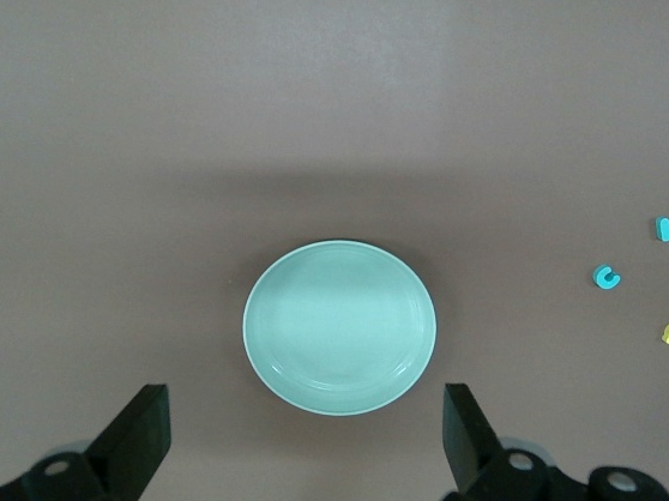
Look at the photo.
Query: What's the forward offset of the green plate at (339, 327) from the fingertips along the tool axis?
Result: ~32.9 cm.
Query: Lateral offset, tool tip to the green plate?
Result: 1.3 cm to the right.
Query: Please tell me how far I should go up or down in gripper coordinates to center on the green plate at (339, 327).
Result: 8.4 cm down.
